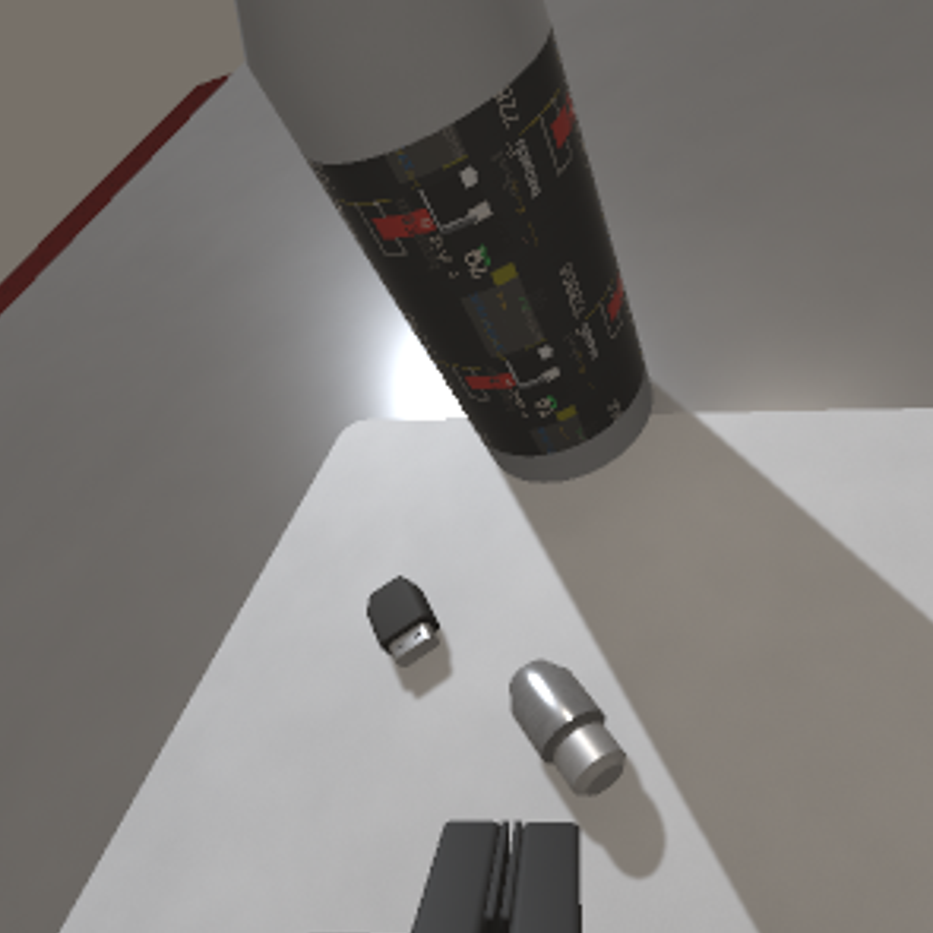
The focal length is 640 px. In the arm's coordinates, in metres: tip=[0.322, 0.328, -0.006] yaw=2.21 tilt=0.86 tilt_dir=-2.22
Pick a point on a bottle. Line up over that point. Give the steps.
Bottle: pixel (460, 185)
Going straight down, the gripper lands at: (597, 901)
Gap right in the image ~ 0.000 m
Gap up in the image ~ 0.134 m
Image right, in the arm's axes = (cos(yaw), sin(yaw)) = (cos(2.21), sin(2.21)) = (-0.597, 0.803)
Image up, in the arm's axes = (-sin(yaw), cos(yaw)) = (-0.803, -0.597)
Move = gap right * image right + gap up * image up = 0.000 * (-0.597, 0.803) + 0.134 * (-0.803, -0.597) = (-0.108, -0.080) m
Target = tip + move = (0.322, 0.328) + (-0.108, -0.080) = (0.214, 0.248) m
Length of the move = sqrt((-0.108)**2 + (-0.080)**2) = 0.134 m
Lined up before moving (within 0.02 m)? 0.134 >= 0.02, so no
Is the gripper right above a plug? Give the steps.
Plug: pixel (564, 725)
Going straight down, the gripper lands at: (597, 901)
Gap right in the image ~ -0.003 m
Gap up in the image ~ 0.037 m
Image right, in the arm's axes = (cos(yaw), sin(yaw)) = (cos(2.21), sin(2.21)) = (-0.597, 0.803)
Image up, in the arm's axes = (-sin(yaw), cos(yaw)) = (-0.803, -0.597)
Move = gap right * image right + gap up * image up = -0.003 * (-0.597, 0.803) + 0.037 * (-0.803, -0.597) = (-0.028, -0.024) m
Target = tip + move = (0.322, 0.328) + (-0.028, -0.024) = (0.294, 0.304) m
Length of the move = sqrt((-0.028)**2 + (-0.024)**2) = 0.037 m
Lined up (within 0.02 m)? 0.037 >= 0.02, so no
